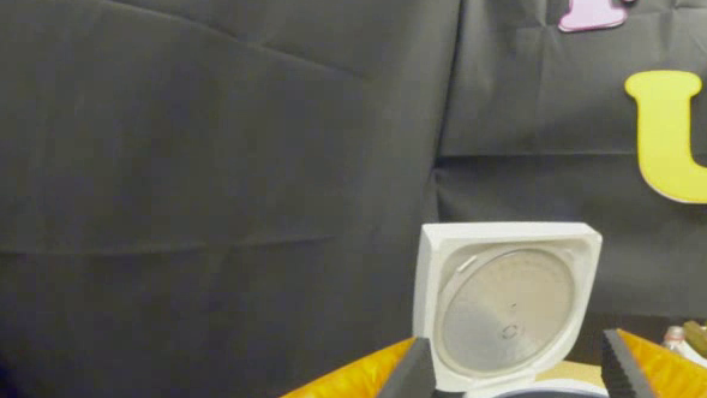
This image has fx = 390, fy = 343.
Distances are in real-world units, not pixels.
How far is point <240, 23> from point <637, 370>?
Around 0.784m.

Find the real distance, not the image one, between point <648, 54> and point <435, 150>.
Around 0.652m.

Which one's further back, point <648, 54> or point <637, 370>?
Point <648, 54>.

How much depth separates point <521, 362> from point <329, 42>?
Around 0.345m.

